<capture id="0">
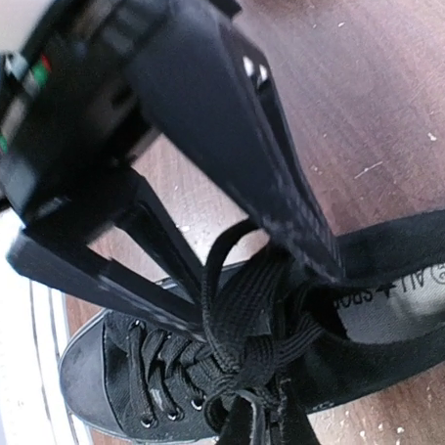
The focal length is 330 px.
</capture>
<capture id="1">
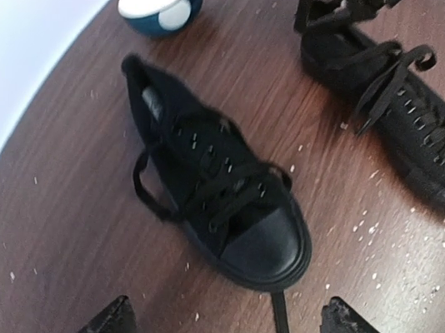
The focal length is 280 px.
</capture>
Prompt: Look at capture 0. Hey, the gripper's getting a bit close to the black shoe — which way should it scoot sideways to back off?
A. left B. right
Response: A.

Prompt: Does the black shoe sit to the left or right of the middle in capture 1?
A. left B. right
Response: B.

